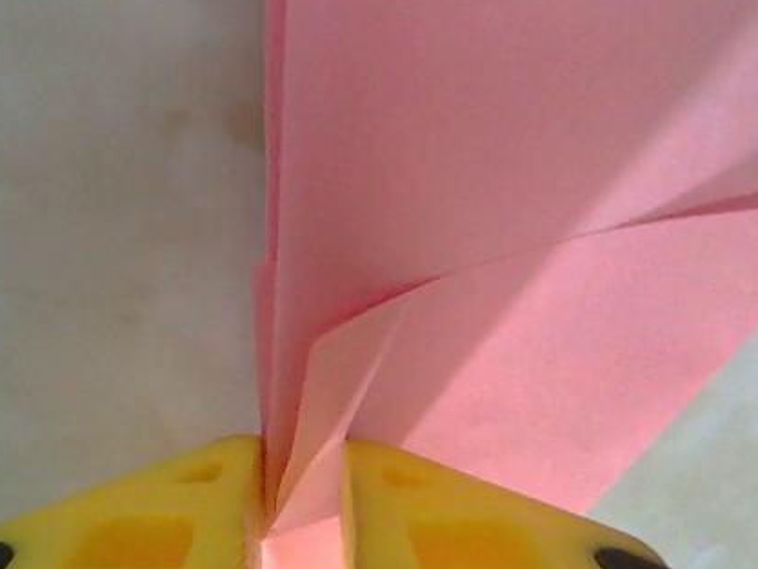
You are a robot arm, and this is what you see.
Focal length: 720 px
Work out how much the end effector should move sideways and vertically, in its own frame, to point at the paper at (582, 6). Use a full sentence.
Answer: The sideways and vertical offset from the gripper's axis to the paper at (582, 6) is 0.033 m to the right and 0.057 m up.
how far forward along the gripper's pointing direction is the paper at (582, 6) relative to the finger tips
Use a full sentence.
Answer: The fingertips would draw level with the paper at (582, 6) after a forward move of 0.018 m.
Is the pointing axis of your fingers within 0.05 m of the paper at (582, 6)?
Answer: no
